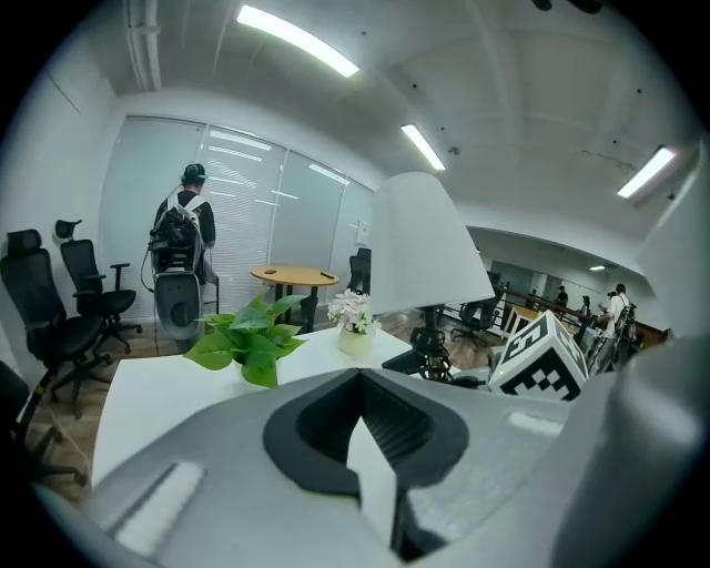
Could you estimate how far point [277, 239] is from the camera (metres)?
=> Looks like 2.095 m.
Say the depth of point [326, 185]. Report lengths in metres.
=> I'd say 2.343 m.
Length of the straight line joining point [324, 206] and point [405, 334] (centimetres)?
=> That's roughly 229.5 cm.
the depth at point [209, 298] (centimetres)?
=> I'd estimate 131.9 cm.
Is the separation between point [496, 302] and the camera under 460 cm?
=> yes
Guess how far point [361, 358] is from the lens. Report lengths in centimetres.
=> The camera is 49.5 cm from point [361, 358].
